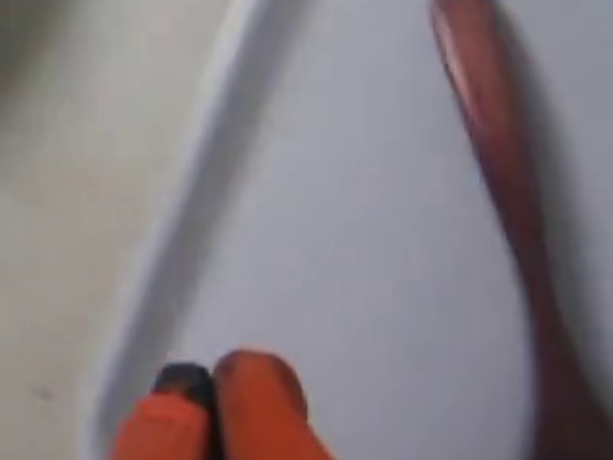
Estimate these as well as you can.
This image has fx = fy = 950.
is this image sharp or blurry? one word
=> Blurry
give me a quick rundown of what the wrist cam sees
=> A long, dark reddish utensil-like object with a smooth, shiny surface lies on a white or pale grey tray with a raised edge. The tray sits on a beige surface, and orange and black gripper tips poke in at the bottom.
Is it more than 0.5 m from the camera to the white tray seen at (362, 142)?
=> no
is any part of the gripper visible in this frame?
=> Yes, at the bottom edge.
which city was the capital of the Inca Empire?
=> Cusco was the capital of the Inca Empire.
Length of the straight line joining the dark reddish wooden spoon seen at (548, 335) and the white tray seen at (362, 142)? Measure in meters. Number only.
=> 0.068
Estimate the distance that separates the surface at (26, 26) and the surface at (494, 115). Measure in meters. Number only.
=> 0.150
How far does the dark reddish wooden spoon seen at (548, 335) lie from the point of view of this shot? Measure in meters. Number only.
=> 0.237
